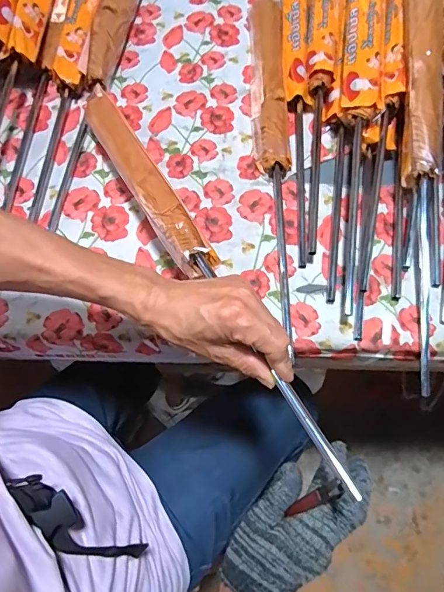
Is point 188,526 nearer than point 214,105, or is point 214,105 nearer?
point 188,526

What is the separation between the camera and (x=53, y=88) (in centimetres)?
63.5

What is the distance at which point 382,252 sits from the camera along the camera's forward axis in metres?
0.527

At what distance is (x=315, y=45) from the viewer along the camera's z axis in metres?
0.608

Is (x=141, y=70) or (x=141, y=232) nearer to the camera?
(x=141, y=232)

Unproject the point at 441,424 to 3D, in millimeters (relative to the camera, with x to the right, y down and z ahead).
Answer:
(620, 364, 1193)

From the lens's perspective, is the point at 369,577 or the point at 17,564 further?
the point at 369,577

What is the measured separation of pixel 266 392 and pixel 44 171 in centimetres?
44.3

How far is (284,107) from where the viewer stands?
1.924 ft

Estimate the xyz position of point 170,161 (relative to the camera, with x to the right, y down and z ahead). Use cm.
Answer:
(-7.1, -18.5, 58.1)

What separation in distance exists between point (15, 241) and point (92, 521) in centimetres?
27.9

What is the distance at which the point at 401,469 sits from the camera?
44.83 inches

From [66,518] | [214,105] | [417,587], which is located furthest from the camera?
[417,587]

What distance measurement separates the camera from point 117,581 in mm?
419

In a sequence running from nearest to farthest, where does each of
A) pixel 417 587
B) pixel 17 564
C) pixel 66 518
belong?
pixel 17 564
pixel 66 518
pixel 417 587

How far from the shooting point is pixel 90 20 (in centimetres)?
63.1

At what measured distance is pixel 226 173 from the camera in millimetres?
573

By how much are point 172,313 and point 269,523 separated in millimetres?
201

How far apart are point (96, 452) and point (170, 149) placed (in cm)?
41.2

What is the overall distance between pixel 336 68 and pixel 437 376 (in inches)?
36.87

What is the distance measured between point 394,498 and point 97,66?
1.178m

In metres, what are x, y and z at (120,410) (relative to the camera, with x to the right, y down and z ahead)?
(-0.165, 0.186, 0.687)

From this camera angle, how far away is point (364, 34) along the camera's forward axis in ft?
1.876
